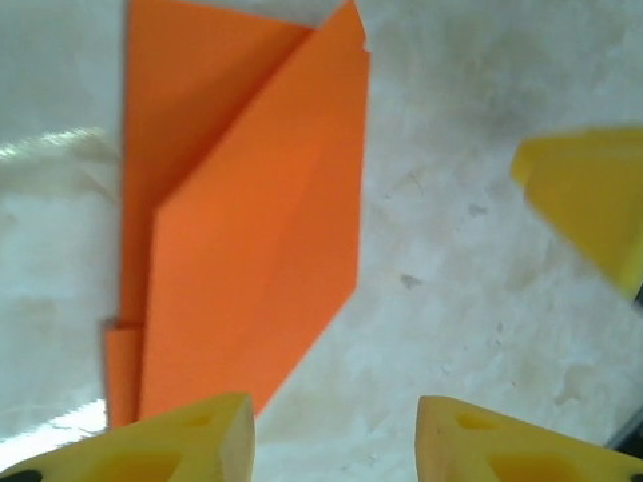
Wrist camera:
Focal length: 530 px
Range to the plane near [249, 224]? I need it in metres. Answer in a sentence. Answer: The plane near [249, 224] sits about 0.184 m away.
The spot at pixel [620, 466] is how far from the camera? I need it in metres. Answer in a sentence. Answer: I'd estimate 0.065 m.
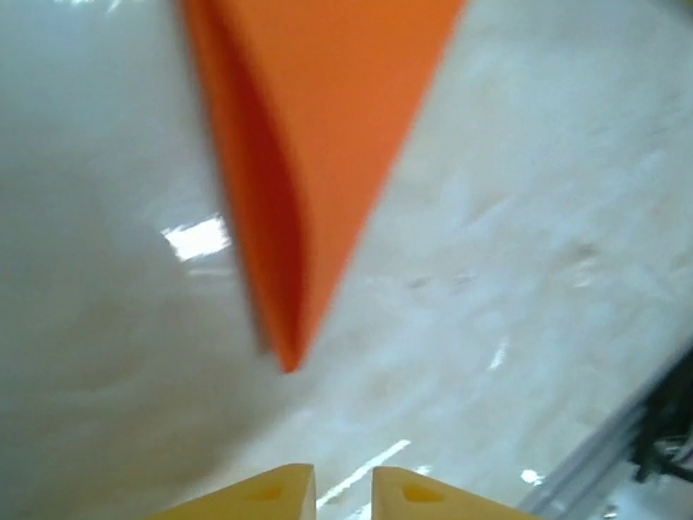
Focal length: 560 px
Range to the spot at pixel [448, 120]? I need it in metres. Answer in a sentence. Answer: The spot at pixel [448, 120] sits about 0.106 m away.
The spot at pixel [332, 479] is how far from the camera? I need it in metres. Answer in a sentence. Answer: I'd estimate 0.121 m.
